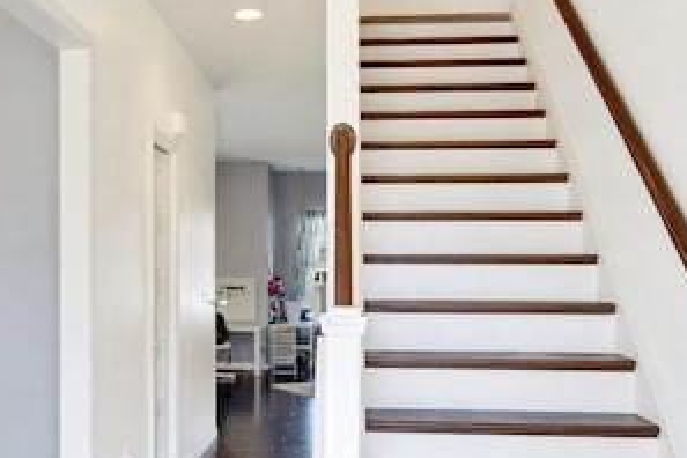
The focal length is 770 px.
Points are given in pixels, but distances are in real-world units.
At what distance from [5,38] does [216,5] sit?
1.12 meters

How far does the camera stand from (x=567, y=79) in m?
3.82

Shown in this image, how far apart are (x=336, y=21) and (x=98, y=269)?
1422 millimetres

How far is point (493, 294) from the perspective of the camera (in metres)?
3.35

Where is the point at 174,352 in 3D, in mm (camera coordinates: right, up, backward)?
(-1056, -769, -4663)

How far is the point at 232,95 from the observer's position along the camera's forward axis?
20.8 ft

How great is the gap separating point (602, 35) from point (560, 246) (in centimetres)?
89

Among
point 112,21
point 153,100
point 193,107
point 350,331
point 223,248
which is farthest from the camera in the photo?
point 223,248

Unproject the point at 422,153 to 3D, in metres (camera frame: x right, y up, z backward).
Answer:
(0.37, 0.37, -3.98)

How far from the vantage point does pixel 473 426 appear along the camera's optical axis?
2.62 m

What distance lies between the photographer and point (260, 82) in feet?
19.4

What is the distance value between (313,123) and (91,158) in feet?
14.9

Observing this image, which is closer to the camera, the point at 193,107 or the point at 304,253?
the point at 193,107

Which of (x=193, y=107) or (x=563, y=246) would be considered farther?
(x=193, y=107)

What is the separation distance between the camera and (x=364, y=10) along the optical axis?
591 cm

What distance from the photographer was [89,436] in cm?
302

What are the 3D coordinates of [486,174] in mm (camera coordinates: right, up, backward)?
(671, 258, -3885)

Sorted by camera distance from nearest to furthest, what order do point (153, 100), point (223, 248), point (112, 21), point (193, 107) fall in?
point (112, 21), point (153, 100), point (193, 107), point (223, 248)

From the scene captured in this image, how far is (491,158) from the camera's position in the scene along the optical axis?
398 cm

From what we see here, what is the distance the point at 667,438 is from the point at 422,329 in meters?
0.94

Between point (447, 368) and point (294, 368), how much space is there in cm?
693

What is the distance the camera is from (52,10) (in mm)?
2686

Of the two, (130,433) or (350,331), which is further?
(130,433)
